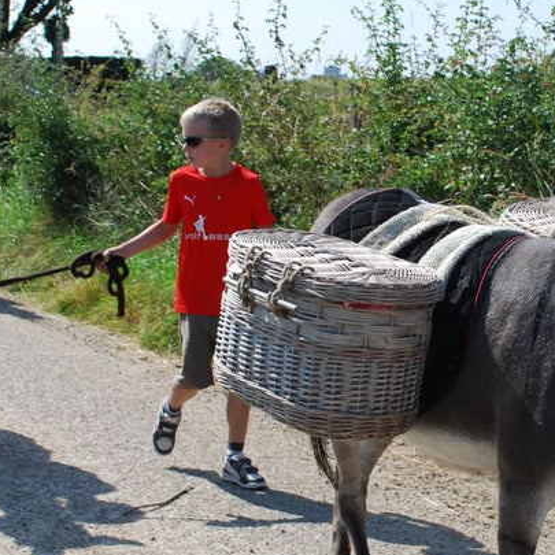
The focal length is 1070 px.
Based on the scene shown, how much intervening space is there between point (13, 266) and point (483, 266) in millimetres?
8712

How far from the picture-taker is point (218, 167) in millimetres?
5570

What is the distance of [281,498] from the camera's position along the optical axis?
527cm

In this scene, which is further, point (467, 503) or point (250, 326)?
point (467, 503)

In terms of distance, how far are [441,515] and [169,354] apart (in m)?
3.47

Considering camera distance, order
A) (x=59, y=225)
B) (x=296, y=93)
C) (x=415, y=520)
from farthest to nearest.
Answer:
(x=59, y=225), (x=296, y=93), (x=415, y=520)

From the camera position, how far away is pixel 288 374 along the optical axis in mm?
3272

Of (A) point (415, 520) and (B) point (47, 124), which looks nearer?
(A) point (415, 520)

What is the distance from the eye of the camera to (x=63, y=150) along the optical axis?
39.1 feet

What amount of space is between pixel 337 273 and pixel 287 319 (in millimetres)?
228

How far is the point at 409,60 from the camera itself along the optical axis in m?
8.06

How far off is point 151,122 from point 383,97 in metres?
3.30

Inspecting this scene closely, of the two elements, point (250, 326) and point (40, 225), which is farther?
point (40, 225)

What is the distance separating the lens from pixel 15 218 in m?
12.2

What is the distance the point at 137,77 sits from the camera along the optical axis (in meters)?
11.1

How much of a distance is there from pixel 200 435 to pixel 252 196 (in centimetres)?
154

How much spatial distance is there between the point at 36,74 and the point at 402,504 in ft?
37.1

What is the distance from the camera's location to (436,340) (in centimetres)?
328

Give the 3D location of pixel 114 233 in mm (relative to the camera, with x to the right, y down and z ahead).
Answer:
(-1602, -432, 10807)

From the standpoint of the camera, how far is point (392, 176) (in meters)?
7.72

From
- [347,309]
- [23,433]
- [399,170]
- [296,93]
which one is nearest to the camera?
[347,309]

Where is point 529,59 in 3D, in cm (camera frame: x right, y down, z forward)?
(164, -142, 689)

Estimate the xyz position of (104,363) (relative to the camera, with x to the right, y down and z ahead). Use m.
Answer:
(-1.24, 0.62, 7.85)
